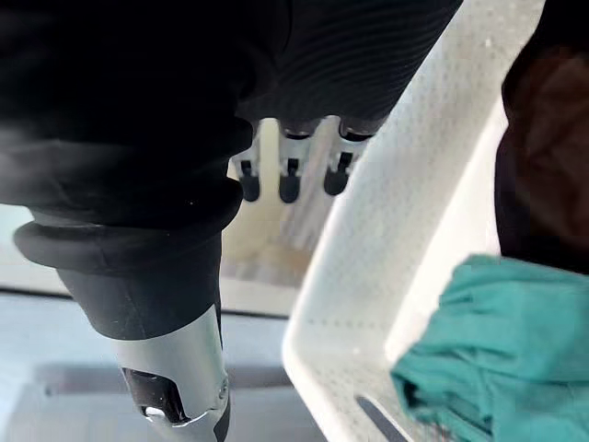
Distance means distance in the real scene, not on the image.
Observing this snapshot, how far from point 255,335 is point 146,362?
37.6 cm

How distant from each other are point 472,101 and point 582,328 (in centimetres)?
19.5

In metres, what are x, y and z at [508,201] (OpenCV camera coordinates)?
(0.180, -0.025, 0.225)

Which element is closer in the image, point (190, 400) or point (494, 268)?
point (190, 400)

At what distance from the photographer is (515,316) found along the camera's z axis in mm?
181

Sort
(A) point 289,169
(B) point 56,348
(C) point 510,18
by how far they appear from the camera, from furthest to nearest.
(B) point 56,348, (C) point 510,18, (A) point 289,169

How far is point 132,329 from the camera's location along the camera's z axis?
0.065 metres

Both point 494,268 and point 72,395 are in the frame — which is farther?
point 72,395

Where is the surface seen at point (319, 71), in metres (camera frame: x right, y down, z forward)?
(0.008, -0.037, 0.064)

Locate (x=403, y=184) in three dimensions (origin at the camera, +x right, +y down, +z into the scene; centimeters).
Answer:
(10.6, -4.3, 25.2)

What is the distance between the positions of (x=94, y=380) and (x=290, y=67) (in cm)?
46.5

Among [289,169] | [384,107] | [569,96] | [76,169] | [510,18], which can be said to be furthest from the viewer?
[510,18]

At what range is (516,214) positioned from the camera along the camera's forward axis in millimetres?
219

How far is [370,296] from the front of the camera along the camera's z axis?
28.1cm

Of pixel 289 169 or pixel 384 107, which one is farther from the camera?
pixel 289 169

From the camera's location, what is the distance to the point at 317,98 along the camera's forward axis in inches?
2.89

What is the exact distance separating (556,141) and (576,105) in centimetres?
2.4

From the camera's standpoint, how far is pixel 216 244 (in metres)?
0.069

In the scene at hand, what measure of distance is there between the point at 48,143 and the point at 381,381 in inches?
12.25

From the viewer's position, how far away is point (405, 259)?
0.921 feet

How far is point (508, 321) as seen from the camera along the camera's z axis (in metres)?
0.184

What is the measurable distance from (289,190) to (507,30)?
0.235 m

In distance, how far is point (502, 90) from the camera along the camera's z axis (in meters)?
0.231
